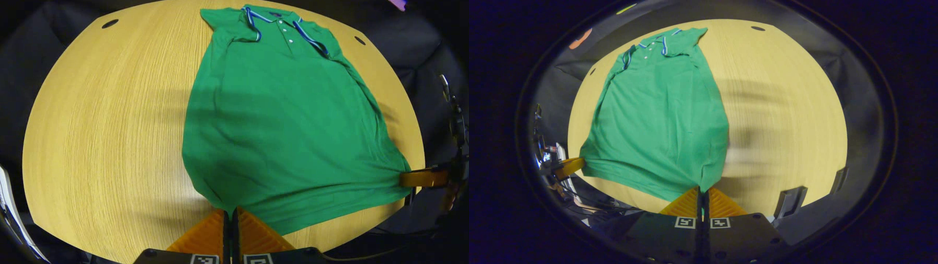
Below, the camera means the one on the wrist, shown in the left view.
The point at 139,117 appears at a camera distance of 192 mm.
The table located at 108,134 appears at a camera distance of 177 mm.
The shirt located at 281,124 appears at a camera distance of 206 mm.
The point at 129,49 appears at a camera distance of 233 mm.
The point at 117,107 appears at a camera distance of 192 mm.
The point at 175,53 appears at a camera distance of 237 mm.
The depth of the point at 182,21 is 275 mm.
The distance from the camera to the point at 315,158 is 194 mm.
